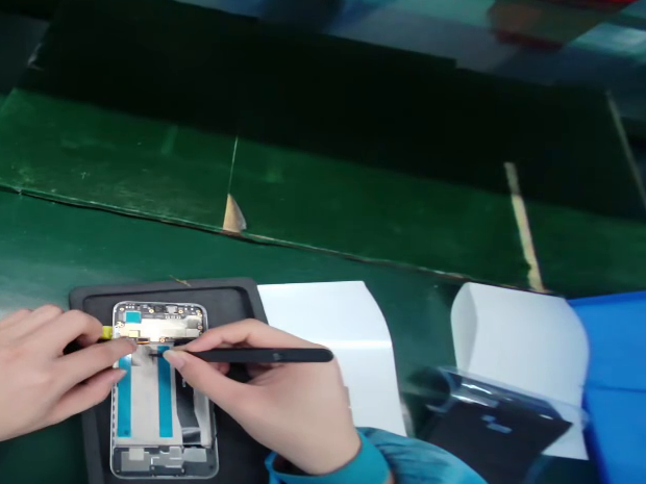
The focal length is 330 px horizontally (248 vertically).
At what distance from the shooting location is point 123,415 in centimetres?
19.2

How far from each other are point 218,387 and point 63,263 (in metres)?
0.174

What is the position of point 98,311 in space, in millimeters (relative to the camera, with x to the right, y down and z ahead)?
(-145, 65, 218)

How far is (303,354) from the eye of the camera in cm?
20.9

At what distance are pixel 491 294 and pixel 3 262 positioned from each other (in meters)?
0.437

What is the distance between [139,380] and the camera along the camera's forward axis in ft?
0.695

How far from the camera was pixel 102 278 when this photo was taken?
0.795ft

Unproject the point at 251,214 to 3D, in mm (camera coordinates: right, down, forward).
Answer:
(-54, -38, 353)

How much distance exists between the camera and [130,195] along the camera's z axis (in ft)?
0.935

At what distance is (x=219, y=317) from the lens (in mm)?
275

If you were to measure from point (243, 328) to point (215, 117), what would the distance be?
30.5cm

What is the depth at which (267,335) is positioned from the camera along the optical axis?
219 mm

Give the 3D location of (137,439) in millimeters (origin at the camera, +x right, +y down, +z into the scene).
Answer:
(-99, 178, 191)

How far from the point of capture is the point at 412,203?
46.7 cm

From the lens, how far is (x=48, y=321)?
144 mm

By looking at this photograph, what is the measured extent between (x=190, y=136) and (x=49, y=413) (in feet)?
1.175
